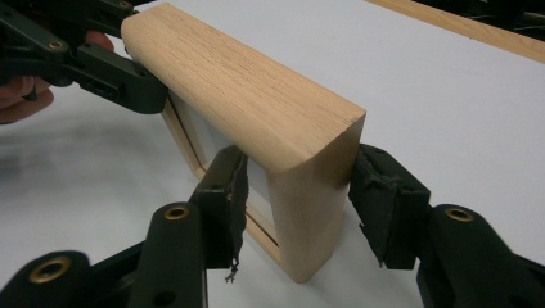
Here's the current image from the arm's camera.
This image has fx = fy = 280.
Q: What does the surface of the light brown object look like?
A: It has fine wood grain lines running along its length.
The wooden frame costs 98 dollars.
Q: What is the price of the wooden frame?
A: 98 dollars
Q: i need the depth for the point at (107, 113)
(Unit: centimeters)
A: 27.2 cm
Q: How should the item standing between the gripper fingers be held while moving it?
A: Gently but firmly, by its sides
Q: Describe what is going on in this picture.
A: A light wooden frame-like object stands on a white surface, with black gripper fingers on either side of it. Another black gripper reaches in from the upper left, where part of a person's hand can be seen.
